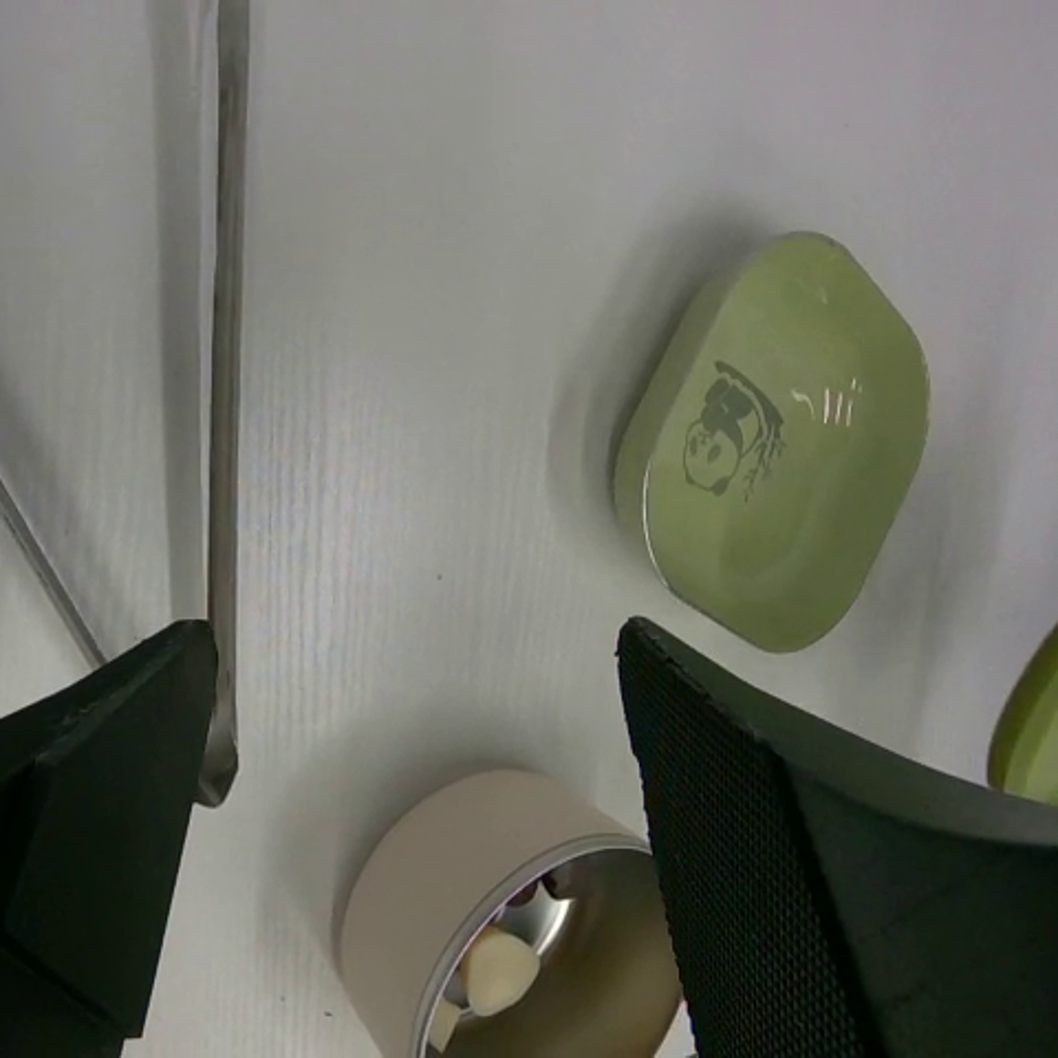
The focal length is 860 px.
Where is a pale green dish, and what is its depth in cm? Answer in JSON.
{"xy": [776, 430], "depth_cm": 36.6}
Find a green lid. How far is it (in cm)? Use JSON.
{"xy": [1045, 732], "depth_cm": 30.8}
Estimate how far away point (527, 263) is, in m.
0.29
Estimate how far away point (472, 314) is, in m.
0.29
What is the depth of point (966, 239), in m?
0.41
